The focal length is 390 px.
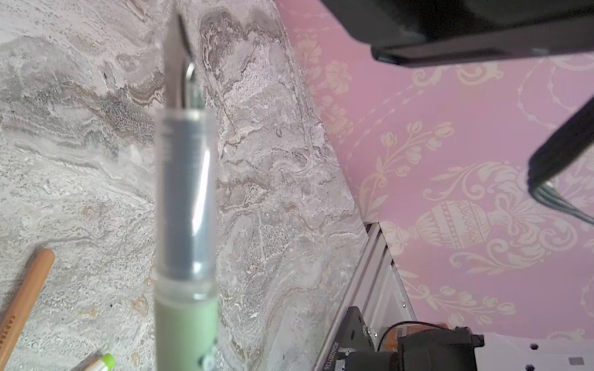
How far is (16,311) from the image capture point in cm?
17.8

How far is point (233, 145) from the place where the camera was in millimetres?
419

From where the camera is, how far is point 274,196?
1.530ft

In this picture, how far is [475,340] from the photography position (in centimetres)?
42.8

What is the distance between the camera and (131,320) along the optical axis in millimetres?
251

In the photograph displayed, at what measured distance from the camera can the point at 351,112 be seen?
70.6 centimetres

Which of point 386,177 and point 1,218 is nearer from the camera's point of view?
point 1,218

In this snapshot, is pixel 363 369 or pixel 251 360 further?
pixel 363 369

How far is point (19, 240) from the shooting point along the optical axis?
0.196m

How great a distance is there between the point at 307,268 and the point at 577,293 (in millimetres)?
446

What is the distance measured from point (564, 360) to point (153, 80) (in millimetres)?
410

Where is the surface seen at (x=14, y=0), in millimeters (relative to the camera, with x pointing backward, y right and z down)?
(-230, -187, -117)

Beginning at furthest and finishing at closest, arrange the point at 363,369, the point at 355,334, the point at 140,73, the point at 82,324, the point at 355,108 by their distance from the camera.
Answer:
the point at 355,108, the point at 355,334, the point at 363,369, the point at 140,73, the point at 82,324

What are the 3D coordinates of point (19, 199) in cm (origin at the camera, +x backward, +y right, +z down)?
(-20.1, -16.3, 0.7)

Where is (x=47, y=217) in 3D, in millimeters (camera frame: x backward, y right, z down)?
(-215, -153, 18)

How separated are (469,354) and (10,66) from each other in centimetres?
45.0

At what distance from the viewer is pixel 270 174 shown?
1.551 ft

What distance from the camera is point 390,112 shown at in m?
0.689

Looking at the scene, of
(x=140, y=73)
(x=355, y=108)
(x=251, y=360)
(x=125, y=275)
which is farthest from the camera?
(x=355, y=108)

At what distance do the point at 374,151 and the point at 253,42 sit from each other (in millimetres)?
293

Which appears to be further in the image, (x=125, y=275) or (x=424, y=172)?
(x=424, y=172)

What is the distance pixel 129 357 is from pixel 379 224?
1.887 ft

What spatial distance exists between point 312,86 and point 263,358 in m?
0.456
